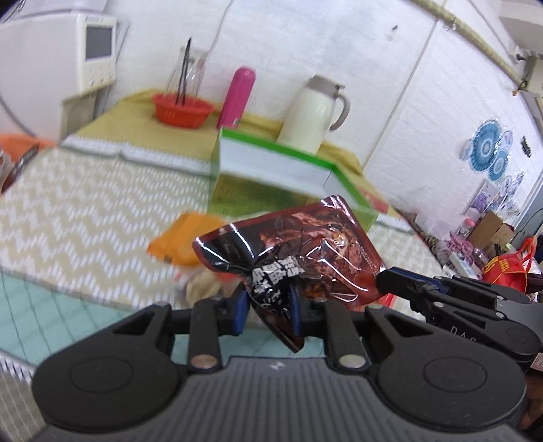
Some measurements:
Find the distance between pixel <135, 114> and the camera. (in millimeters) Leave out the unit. 574
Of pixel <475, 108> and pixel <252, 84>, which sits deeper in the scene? pixel <475, 108>
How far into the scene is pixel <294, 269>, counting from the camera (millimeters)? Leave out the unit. 169
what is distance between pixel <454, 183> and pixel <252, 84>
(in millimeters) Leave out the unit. 1137
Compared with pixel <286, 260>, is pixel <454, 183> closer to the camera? no
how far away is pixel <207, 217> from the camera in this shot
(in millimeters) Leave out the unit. 305
